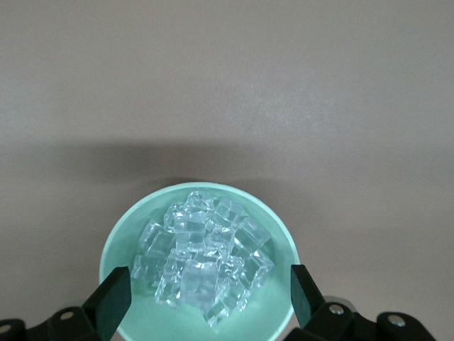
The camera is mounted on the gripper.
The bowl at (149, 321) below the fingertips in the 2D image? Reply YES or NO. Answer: YES
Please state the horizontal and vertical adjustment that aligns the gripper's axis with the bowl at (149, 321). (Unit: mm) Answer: left 48; down 55
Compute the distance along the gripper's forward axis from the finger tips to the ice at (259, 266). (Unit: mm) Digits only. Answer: 37
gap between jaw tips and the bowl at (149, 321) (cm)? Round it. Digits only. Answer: 8
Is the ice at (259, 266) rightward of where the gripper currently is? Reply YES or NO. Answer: YES
